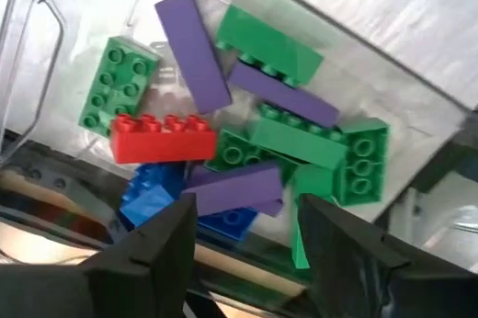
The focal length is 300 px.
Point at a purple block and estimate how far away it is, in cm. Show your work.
Position in the image: (235, 187)
Opposite edges: (184, 189), (282, 188)
Span in pixels = sqrt((282 - 184)^2 + (189 - 188)^2) = 98 px
Actual span: about 6.7 cm
Distance = focal length * actual span / span in pixels = 300 * 6.7 / 98 = 20.5 cm
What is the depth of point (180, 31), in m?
0.18
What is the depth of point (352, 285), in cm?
6.8
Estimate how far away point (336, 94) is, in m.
0.22
